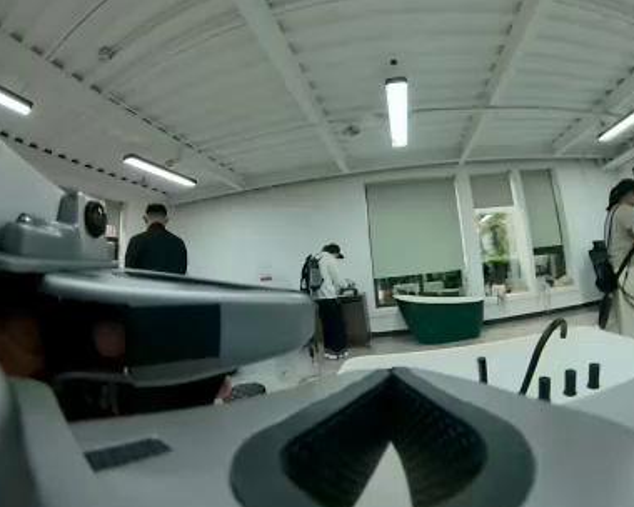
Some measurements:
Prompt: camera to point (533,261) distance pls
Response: Close to 3.082 m.

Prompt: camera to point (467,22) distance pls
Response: Close to 1.257 m.

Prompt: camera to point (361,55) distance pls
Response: Close to 1.813 m.

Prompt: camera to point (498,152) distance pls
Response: Close to 3.110 m.

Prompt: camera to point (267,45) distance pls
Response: Close to 1.560 m.

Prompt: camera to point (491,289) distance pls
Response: Close to 3.362 m.

